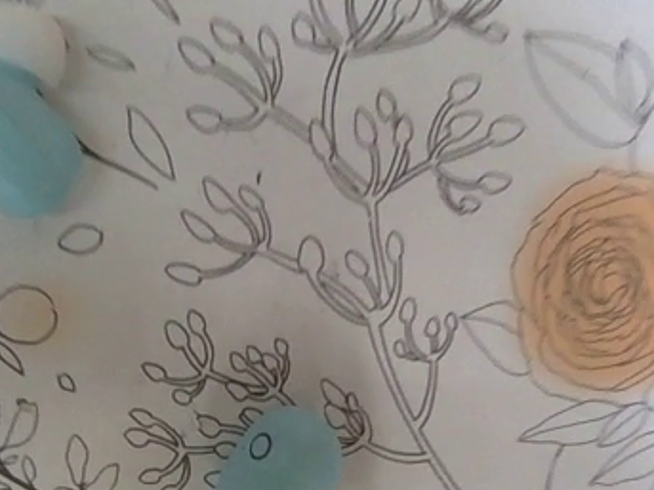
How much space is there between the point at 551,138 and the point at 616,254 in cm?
2.4

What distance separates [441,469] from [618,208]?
54 millimetres

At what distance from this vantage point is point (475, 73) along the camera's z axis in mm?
121

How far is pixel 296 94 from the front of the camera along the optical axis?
11.4 cm

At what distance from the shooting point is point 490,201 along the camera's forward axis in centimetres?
12.4

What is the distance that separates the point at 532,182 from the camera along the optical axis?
0.412 ft

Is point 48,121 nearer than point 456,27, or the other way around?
point 48,121

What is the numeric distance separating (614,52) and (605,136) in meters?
0.01

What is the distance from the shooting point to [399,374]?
122 mm

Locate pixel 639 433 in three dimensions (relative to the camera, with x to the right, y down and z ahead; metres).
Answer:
(0.057, 0.034, 0.136)

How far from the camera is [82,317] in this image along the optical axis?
10.9cm

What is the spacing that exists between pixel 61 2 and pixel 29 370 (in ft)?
0.17

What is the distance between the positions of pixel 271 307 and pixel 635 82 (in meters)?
0.07

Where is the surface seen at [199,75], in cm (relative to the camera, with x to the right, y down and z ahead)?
(-1.9, -2.5, 11.0)

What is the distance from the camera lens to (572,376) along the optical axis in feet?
0.43

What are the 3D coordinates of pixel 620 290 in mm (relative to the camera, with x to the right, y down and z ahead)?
(51, 8, 132)

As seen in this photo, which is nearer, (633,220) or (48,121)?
(48,121)

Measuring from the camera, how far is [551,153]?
4.96 inches

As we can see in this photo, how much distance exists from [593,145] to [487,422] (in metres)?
0.05

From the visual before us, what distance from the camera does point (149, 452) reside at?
11.3 cm
